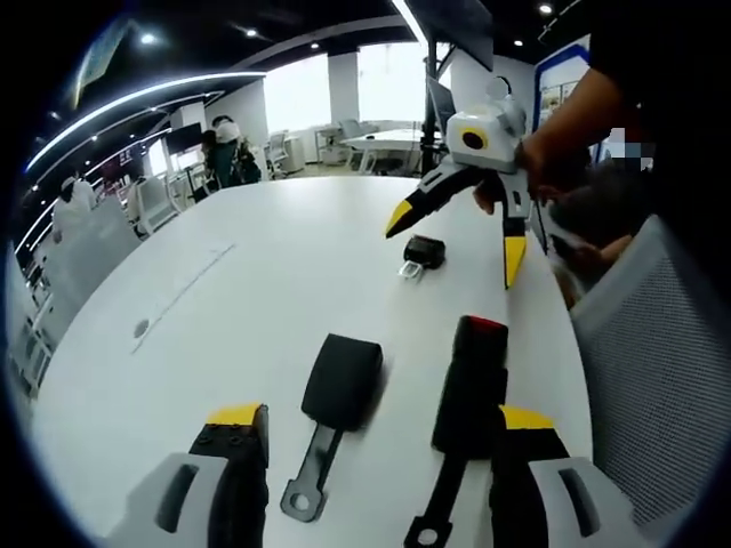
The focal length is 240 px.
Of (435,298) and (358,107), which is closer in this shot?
(435,298)

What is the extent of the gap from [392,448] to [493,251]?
314 mm

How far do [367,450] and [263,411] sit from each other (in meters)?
0.10

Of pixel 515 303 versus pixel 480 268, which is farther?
pixel 480 268

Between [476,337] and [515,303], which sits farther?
[515,303]

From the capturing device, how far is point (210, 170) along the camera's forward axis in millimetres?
1876

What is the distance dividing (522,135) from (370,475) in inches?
13.03

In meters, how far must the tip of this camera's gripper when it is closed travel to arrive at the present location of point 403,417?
0.08

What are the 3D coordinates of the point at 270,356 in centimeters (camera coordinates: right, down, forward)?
(-10.9, 6.6, 22.3)

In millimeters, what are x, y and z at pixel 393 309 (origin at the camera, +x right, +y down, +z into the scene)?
(18, 20, 267)

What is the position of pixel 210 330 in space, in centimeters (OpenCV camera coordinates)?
(-20.8, 4.8, 24.9)

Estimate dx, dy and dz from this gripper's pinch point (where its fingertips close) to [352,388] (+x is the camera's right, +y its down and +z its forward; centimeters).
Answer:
(-2.2, 1.4, 5.6)

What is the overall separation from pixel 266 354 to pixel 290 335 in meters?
0.03

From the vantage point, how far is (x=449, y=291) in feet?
0.93

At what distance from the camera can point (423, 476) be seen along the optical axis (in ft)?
0.45

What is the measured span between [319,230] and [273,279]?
5.62 inches

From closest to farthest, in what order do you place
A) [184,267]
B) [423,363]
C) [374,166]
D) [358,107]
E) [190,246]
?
[423,363]
[184,267]
[190,246]
[374,166]
[358,107]

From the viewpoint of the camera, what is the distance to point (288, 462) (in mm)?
146

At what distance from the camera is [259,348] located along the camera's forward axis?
231 mm

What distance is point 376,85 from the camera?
314.7cm

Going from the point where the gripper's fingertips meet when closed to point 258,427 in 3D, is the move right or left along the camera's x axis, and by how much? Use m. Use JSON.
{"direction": "left", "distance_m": 0.051}

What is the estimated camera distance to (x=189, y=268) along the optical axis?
35.9 cm

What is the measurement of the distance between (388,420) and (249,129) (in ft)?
19.99

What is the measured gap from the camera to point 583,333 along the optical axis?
0.737ft

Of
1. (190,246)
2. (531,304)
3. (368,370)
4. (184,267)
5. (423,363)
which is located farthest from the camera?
(190,246)

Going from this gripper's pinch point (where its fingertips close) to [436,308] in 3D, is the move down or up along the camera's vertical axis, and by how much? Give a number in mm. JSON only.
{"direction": "up", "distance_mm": 39}

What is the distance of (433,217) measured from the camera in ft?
1.44
